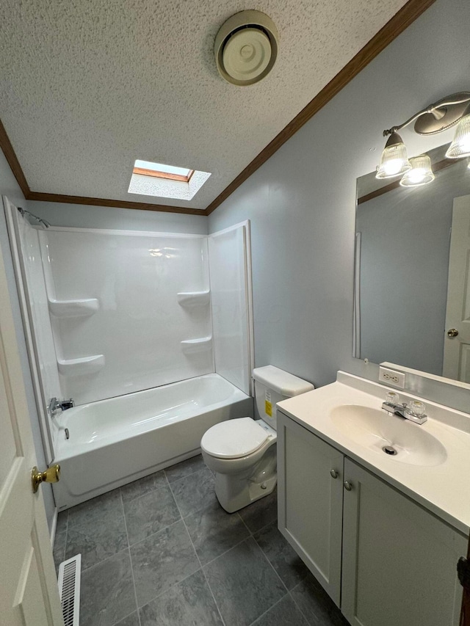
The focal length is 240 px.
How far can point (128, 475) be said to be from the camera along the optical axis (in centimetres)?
186

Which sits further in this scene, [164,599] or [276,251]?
[276,251]

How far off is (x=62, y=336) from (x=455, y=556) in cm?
276

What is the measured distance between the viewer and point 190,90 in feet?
3.79

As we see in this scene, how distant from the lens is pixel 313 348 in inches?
62.0

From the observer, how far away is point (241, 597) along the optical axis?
115 cm

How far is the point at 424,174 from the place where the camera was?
38.4 inches

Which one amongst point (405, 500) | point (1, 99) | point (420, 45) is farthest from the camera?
point (1, 99)

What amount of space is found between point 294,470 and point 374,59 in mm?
1911

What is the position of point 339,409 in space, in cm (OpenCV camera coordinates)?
(51, 47, 116)

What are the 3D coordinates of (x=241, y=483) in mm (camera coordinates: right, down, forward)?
(42, 1137, 1595)

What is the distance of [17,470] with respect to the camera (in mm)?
613

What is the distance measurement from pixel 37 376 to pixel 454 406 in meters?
2.23

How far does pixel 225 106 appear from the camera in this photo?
1.26m

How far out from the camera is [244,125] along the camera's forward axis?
56.6 inches

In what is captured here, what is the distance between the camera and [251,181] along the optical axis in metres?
1.96

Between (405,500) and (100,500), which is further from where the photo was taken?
(100,500)

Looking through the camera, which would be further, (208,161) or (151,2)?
(208,161)

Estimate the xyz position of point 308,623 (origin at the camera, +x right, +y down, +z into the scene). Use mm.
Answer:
(321, 1363, 1049)

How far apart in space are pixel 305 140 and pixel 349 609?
2241 millimetres

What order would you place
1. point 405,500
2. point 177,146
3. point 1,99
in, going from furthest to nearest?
point 177,146 → point 1,99 → point 405,500

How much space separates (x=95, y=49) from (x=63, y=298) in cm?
191

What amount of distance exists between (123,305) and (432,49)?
2641mm
